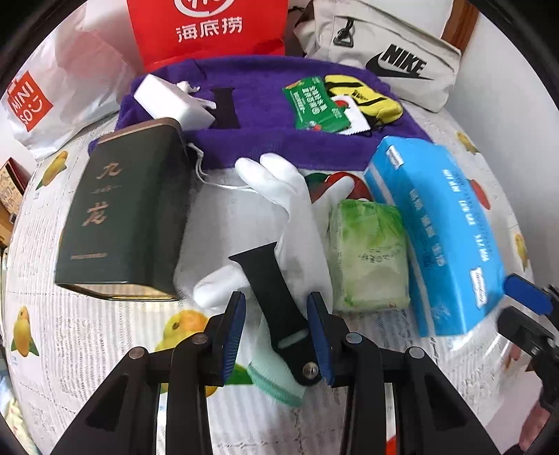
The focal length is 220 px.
[request] Between the point at [235, 178] and the point at [107, 245], which is at greater depth?
[reply] point at [235, 178]
[request] I need to know which of the point at [267, 308] and the point at [291, 188] is farther from the camera.
[reply] point at [291, 188]
[request] For this image, determine the depth of the point at [379, 168]. In inches, please. Just the number.
[reply] 6.1
[request] does the camera sit more than 3 in from the point at [334, 195]
Yes or no?
[reply] Yes.
[request] Guess how far the point at [125, 129] is from the lens. In inches, please. Just the number.
[reply] 4.6
[request] Could you work out the distance between the point at [107, 245] and the point at [125, 129] (inches)? Just the number.
[reply] 3.9
